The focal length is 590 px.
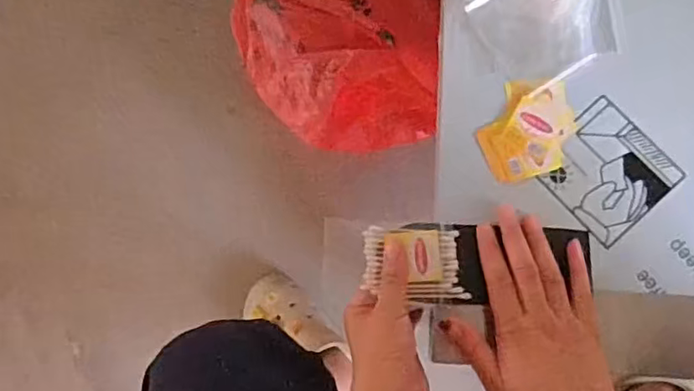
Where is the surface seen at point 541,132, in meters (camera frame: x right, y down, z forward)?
(0.158, -0.051, 0.481)

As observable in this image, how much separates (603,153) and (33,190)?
2.852 feet

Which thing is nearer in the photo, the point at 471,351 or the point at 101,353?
the point at 471,351

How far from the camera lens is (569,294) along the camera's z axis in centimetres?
44.4

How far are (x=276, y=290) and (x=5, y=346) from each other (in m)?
0.43

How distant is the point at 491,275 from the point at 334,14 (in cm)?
47.2

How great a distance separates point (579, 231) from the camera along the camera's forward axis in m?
0.47

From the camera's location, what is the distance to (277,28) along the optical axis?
85.3 cm

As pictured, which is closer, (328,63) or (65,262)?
(328,63)

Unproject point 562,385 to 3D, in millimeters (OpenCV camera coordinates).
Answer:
(144, 127, 397)

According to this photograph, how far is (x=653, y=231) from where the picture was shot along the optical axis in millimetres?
475

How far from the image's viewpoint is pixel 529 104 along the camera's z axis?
490mm

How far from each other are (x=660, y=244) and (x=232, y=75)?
2.365ft

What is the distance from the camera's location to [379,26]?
0.76 meters

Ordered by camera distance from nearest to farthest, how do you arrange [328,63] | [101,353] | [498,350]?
[498,350]
[328,63]
[101,353]

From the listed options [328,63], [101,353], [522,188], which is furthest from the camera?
[101,353]

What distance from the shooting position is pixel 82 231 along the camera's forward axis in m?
0.96

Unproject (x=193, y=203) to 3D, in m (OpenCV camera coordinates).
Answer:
(-0.256, 0.013, 0.988)

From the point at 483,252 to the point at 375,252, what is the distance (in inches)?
3.27

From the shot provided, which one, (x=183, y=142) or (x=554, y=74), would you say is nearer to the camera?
(x=554, y=74)

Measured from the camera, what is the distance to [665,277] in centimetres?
47.1

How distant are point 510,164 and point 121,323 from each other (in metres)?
0.71

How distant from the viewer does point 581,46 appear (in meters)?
0.50
